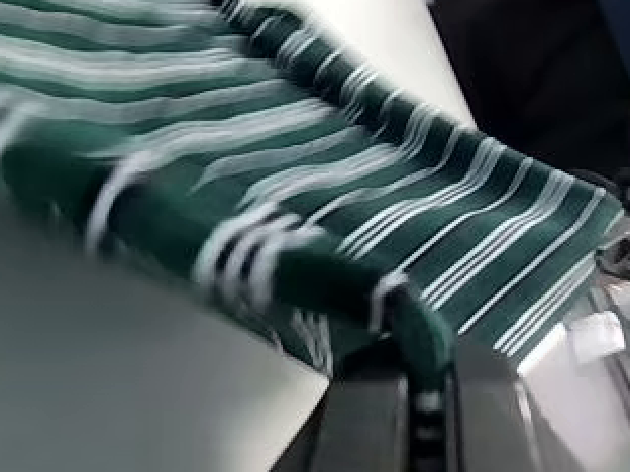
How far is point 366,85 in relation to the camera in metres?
0.290

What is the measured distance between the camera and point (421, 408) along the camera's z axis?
0.076 m

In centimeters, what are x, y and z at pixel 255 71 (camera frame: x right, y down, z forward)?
(-2.4, -7.1, 27.9)

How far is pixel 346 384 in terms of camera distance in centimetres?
7.6

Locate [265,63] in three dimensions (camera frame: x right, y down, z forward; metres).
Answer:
(-0.021, -0.076, 0.288)

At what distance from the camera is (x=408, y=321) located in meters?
0.085

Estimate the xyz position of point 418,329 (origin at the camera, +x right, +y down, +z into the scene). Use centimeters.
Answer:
(1.4, 1.3, 8.3)

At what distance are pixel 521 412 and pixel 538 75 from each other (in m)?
0.756

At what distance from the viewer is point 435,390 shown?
0.252 feet

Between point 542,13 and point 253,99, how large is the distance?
611mm

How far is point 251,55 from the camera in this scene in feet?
0.934

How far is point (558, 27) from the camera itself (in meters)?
0.737

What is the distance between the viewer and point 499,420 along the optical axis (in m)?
0.066

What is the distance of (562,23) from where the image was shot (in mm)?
735
